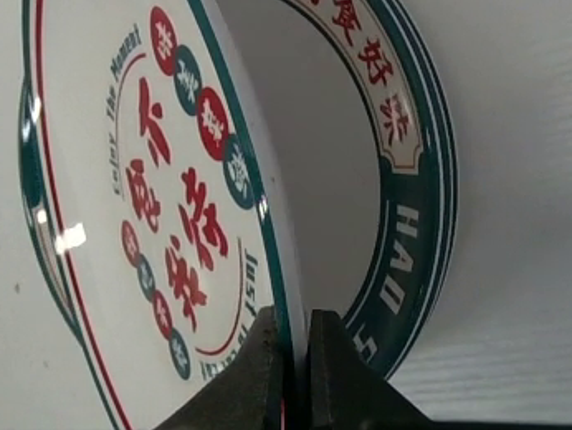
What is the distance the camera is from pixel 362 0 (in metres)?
0.19

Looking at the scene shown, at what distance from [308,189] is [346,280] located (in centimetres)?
3.3

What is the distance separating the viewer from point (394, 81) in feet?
0.63

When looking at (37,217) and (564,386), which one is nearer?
(564,386)

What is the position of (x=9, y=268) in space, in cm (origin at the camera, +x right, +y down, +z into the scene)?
(-16.0, 3.1, 37.8)

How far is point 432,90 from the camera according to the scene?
191mm

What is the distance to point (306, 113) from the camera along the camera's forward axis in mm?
210

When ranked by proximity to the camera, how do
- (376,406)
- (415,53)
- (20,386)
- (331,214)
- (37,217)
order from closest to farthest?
(376,406), (415,53), (331,214), (37,217), (20,386)

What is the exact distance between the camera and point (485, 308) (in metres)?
0.22

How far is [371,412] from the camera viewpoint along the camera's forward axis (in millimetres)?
86

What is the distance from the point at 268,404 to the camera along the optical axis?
94 mm

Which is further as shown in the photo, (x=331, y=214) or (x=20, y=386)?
(x=20, y=386)

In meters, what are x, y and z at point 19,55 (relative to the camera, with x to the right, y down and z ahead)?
(-0.139, -0.083, 0.341)

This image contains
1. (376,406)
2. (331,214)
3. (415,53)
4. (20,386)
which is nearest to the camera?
(376,406)

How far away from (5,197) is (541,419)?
297 millimetres

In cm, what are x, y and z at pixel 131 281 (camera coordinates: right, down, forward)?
(-5.8, 2.5, 24.3)

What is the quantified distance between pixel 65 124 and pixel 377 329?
13.5 centimetres

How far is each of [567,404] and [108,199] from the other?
0.570ft

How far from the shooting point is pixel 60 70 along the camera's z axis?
0.750 ft

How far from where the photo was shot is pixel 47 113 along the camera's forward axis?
0.807ft

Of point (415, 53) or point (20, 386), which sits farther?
point (20, 386)

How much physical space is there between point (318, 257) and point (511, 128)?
0.244 ft
